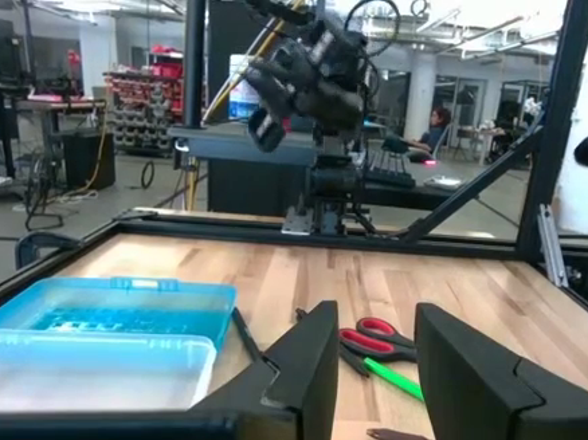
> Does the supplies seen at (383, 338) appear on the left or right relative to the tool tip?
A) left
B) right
B)
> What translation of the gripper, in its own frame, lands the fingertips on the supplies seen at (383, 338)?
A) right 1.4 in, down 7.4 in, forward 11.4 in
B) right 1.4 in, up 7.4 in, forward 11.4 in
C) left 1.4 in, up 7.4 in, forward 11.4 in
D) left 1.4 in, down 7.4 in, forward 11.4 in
A)
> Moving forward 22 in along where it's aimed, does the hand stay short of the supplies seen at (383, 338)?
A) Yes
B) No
B)
